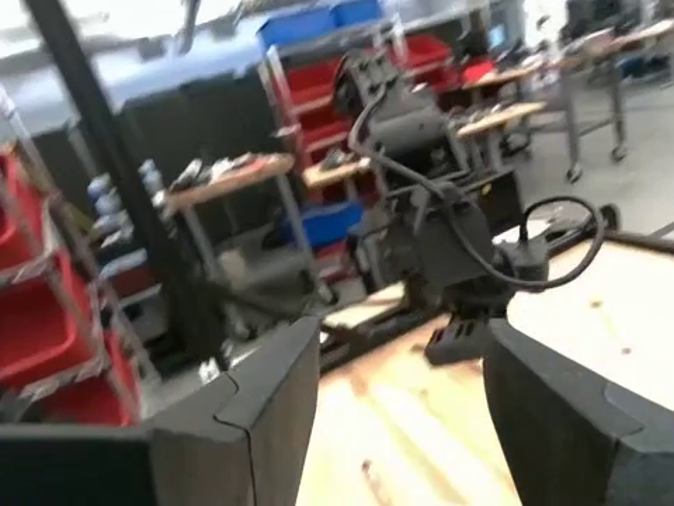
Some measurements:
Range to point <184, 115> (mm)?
4181 millimetres.

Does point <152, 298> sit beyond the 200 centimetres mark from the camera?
Yes.

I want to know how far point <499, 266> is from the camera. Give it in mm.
402 millimetres.

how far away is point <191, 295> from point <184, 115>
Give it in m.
3.967 metres.

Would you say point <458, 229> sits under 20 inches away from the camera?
Yes.

